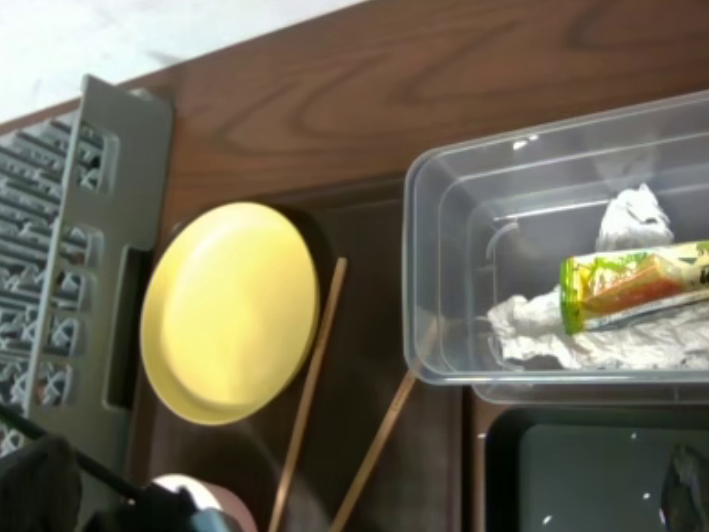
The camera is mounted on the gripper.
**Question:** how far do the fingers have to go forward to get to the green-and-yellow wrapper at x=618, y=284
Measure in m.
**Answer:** 0.23 meters

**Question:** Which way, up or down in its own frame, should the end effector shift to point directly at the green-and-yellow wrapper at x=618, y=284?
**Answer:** Down

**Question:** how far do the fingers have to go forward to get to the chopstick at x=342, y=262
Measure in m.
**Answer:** 0.36 meters

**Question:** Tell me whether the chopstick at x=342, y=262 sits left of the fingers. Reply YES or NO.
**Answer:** YES

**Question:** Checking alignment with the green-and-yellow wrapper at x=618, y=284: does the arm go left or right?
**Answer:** Right

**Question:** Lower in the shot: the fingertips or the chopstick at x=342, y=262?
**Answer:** The fingertips

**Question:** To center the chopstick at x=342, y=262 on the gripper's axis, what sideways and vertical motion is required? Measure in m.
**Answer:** 0.02 meters left, 0.12 meters down

